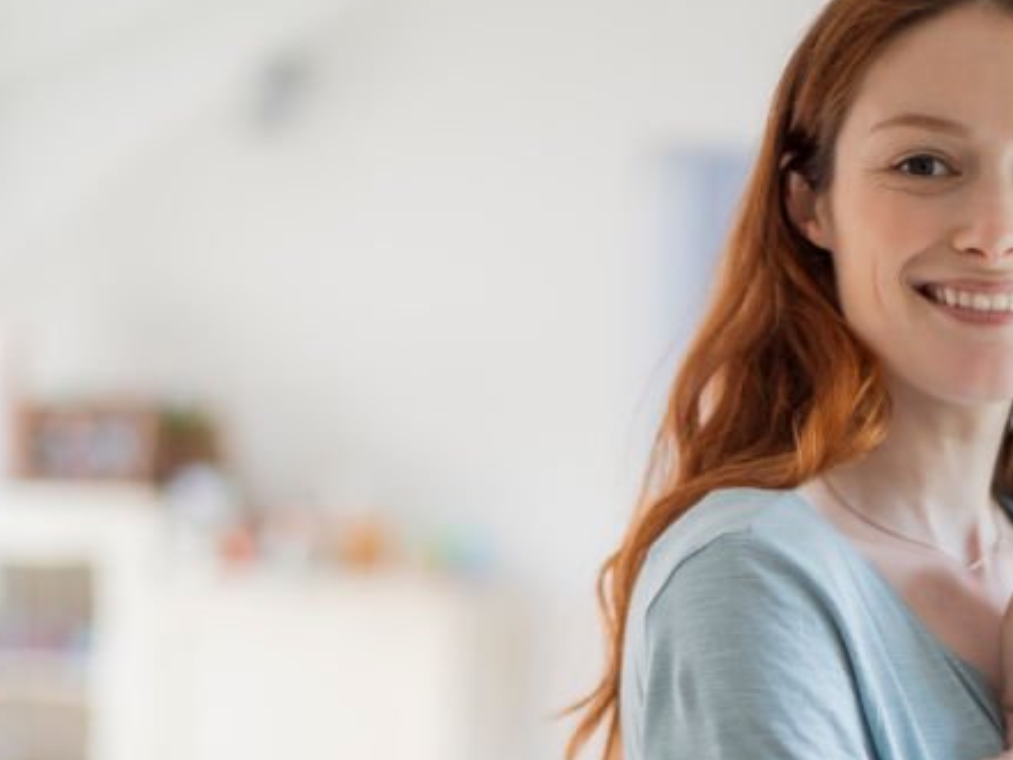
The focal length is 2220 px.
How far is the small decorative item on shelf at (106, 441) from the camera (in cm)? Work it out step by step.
Endpoints: (13, 435), (223, 444)
Actual span ≈ 37.7 cm
Span in the image = √((223 - 13)² + (444 - 435)²) = 210 px
Depth = focal length · actual span / span in the image = 2220 · 37.7 / 210 = 398.5 cm
